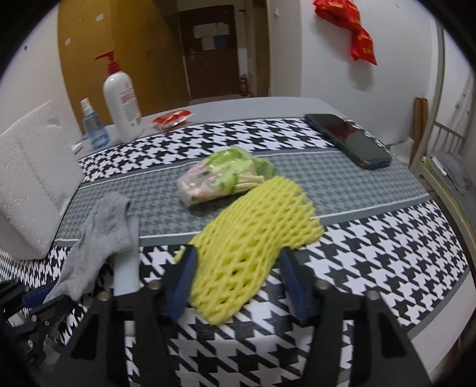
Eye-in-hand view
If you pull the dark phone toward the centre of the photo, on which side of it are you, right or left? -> left
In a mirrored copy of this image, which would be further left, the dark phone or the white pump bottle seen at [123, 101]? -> the dark phone
